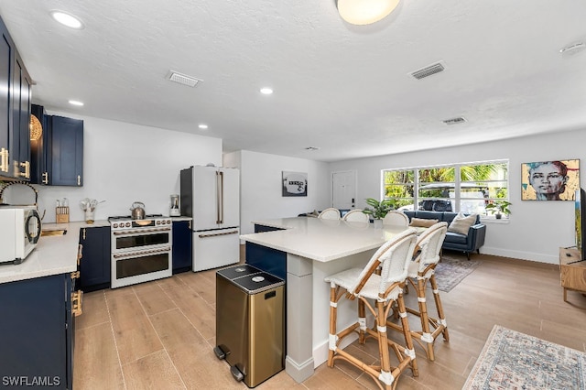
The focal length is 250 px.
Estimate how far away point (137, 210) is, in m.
3.791
